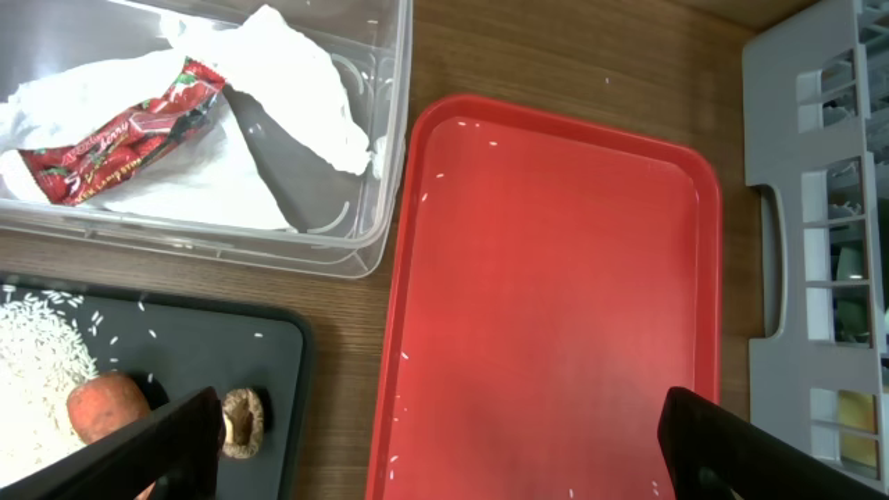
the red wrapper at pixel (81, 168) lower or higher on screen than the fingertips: Higher
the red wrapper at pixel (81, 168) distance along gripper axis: 199 millimeters
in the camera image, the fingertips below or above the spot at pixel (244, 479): Above
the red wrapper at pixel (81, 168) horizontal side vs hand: Left
